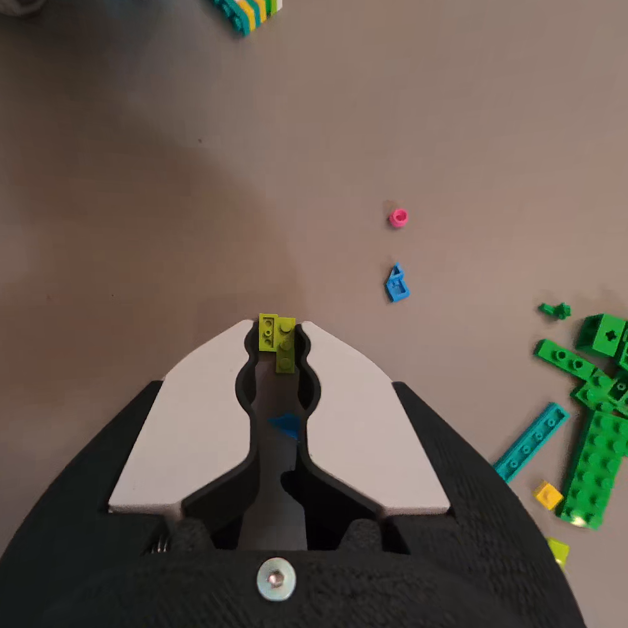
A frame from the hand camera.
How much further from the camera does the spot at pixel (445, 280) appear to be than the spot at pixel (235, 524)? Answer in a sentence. The spot at pixel (445, 280) is farther by 28 mm.
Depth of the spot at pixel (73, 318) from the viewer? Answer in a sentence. The camera is 138 mm from the spot at pixel (73, 318).
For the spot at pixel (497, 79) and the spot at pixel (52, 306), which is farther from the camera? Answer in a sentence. That's the spot at pixel (497, 79).
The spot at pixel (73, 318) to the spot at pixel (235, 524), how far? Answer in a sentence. I get 114 mm.
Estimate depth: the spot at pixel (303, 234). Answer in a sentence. It's about 156 mm away.
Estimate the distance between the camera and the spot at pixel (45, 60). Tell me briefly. Roughly 155 mm from the viewpoint.
